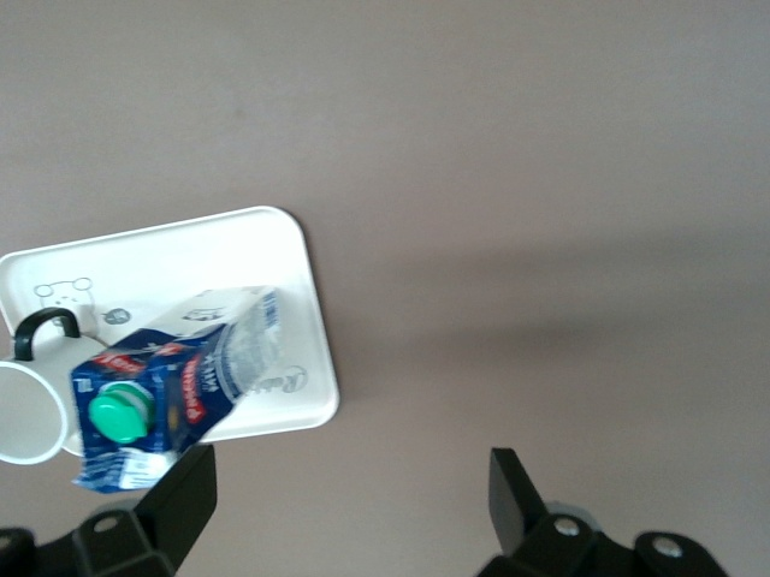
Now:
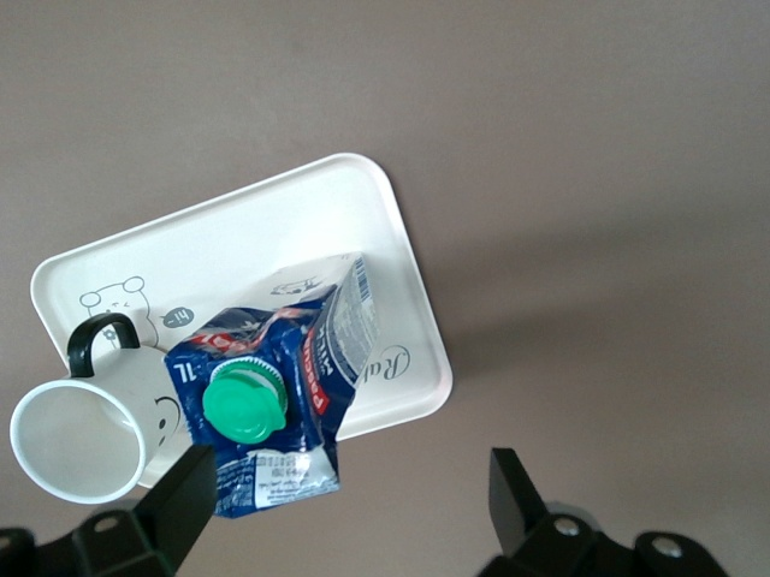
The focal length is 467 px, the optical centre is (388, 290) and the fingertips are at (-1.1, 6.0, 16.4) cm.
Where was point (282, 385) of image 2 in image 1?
[151, 404]
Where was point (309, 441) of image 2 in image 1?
[164, 446]
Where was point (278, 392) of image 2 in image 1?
[147, 409]
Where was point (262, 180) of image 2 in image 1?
[195, 218]
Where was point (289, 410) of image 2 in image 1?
[154, 423]
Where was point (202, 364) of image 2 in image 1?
[97, 381]
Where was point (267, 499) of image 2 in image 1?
[130, 483]
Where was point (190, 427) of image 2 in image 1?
[81, 425]
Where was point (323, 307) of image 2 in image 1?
[202, 345]
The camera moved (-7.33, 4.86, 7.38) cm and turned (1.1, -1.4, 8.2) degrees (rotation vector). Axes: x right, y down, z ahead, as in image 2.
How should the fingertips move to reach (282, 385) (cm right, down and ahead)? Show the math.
In image 1: (151, 404)
Lens distortion: small
Corrected for the turn = (151, 404) rotated by (-1.1, 1.4, -8.2) degrees = (183, 444)
Disparity in x = 183 − 282 = -99 px
Pixels from centre = 183 − 388 = -205 px
Depth = (focal length × move right − pixels from centre × move ahead) ÷ disparity = (467 × (-7.33) − (-205) × 7.38) ÷ (-99) = (-3423.11 − (-1512.9)) ÷ (-99) = -1910.21 ÷ (-99) = 19.3 cm
Right of the camera = (x − centre x) × depth ÷ focal length = (282 − 388) × 19.3 ÷ 467 = -4.4 cm
Down from the camera = (y − centre y) × depth ÷ focal length = (385 − 290) × 19.3 ÷ 467 = 3.9 cm
Offset = (right, down, depth) − fingertips = (-4.4, 3.9, 19.3) − (-1.1, 6.0, 16.4) = (-3.3, -2.1, 2.9) cm
Between the fingers? no
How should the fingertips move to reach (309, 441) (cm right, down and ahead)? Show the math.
In image 1: (164, 446)
Lens distortion: small
Corrected for the turn = (164, 446) rotated by (-1.1, 1.4, -8.2) degrees = (201, 484)
Disparity in x = 201 − 309 = -108 px
Pixels from centre = 201 − 388 = -187 px
Depth = (focal length × move right − pixels from centre × move ahead) ÷ disparity = (467 × (-7.33) − (-187) × 7.38) ÷ (-108) = (-3423.11 − (-1380.06)) ÷ (-108) = -2043.05 ÷ (-108) = 18.9 cm
Right of the camera = (x − centre x) × depth ÷ focal length = (309 − 388) × 18.9 ÷ 467 = -3.2 cm
Down from the camera = (y − centre y) × depth ÷ focal length = (441 − 290) × 18.9 ÷ 467 = 6.1 cm
Offset = (right, down, depth) − fingertips = (-3.2, 6.1, 18.9) − (-1.1, 6.0, 16.4) = (-2.1, 0.1, 2.5) cm
Between the fingers? no
